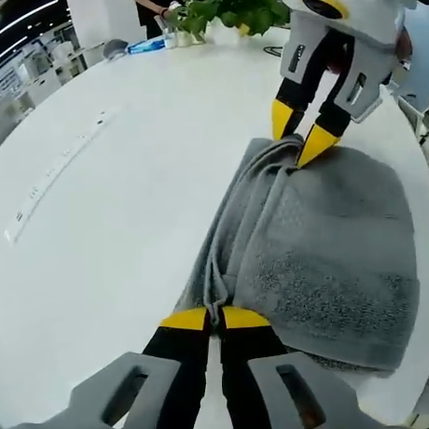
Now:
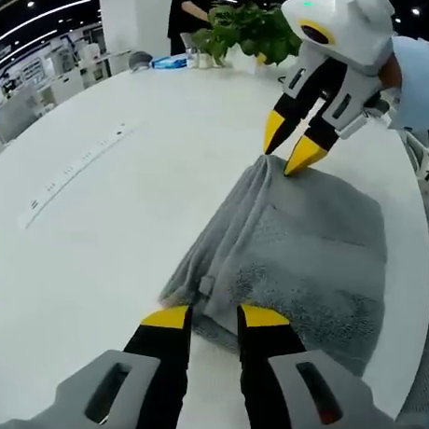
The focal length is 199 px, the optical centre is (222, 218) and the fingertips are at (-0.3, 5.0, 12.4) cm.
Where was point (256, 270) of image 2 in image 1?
[282, 260]
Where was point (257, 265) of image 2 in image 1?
[282, 254]
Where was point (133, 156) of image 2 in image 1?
[118, 144]
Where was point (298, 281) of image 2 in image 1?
[330, 267]
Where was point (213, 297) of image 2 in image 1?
[237, 293]
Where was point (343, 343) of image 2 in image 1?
[385, 331]
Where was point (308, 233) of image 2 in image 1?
[330, 213]
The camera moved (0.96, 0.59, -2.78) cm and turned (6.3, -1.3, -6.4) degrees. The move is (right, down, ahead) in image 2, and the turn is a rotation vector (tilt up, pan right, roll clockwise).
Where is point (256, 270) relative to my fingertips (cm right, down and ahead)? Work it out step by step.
Same point in image 1: (282, 260)
Lens distortion: small
With the camera's turn undone = (282, 260) rotated by (-6.3, 1.3, 6.4) degrees = (282, 291)
Shift in x = 282 - 256 = 26 px
Pixels from centre = 282 - 222 = 60 px
Depth = (focal length * move right - pixels from centre * move ahead) / shift = (199 * 0.96 - 60 * (-2.78)) / 26 = (191.04 - (-166.8)) / 26 = 357.84 / 26 = 13.8 cm
Right of the camera: about 2.5 cm
Down from the camera: about 3.8 cm
From the fingertips = (right, down, depth) - fingertips = (2.5, 3.8, 13.8) - (-0.3, 5.0, 12.4) = (2.8, -1.2, 1.4) cm
Between the fingers? maybe
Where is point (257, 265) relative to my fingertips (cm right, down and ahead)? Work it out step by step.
Same point in image 1: (282, 254)
Lens distortion: small
With the camera's turn undone = (282, 254) rotated by (-6.3, 1.3, 6.4) degrees = (283, 284)
Shift in x = 283 - 257 = 26 px
Pixels from centre = 283 - 222 = 61 px
Depth = (focal length * move right - pixels from centre * move ahead) / shift = (199 * 0.96 - 61 * (-2.78)) / 26 = (191.04 - (-169.58)) / 26 = 360.62 / 26 = 13.9 cm
Right of the camera: about 2.6 cm
Down from the camera: about 3.4 cm
From the fingertips = (right, down, depth) - fingertips = (2.6, 3.4, 13.9) - (-0.3, 5.0, 12.4) = (2.9, -1.6, 1.5) cm
Between the fingers? maybe
